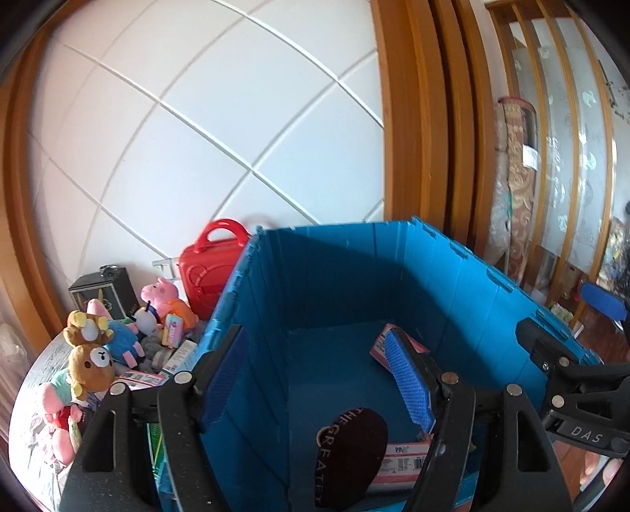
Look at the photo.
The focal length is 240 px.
- For this image, determine the depth of pixel (243, 300).
a. 6 in
b. 3 in
c. 12 in
d. 27 in
- c
- For this image, determine the depth of pixel (254, 292).
a. 5 in
b. 15 in
c. 24 in
d. 9 in
- b
- For this image, determine the depth of the blue plastic crate at (347, 283).
a. 61 in
b. 24 in
c. 39 in
d. 16 in
- b
- For this image, determine the depth of the dark maroon cap at (350, 448).
a. 95 in
b. 21 in
c. 45 in
d. 10 in
- d
- For this image, determine the depth of the red toy case at (208, 260).
a. 38 in
b. 16 in
c. 59 in
d. 24 in
- d
